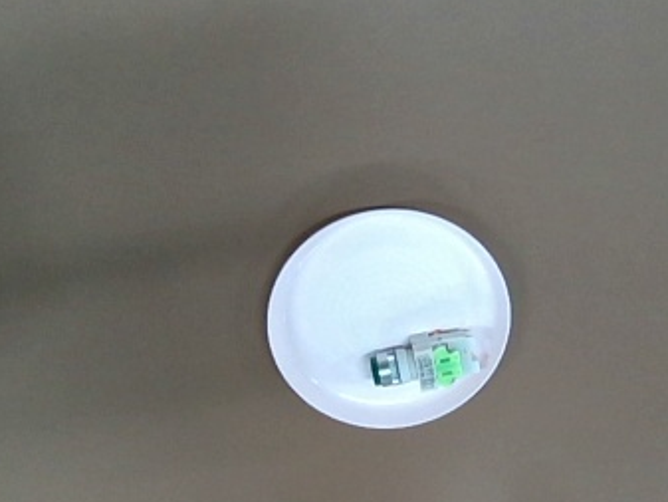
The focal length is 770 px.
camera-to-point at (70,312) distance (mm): 596
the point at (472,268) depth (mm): 573
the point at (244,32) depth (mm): 523
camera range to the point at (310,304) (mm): 584
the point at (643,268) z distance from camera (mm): 580
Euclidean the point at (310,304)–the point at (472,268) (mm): 126
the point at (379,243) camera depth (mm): 567
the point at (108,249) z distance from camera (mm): 578
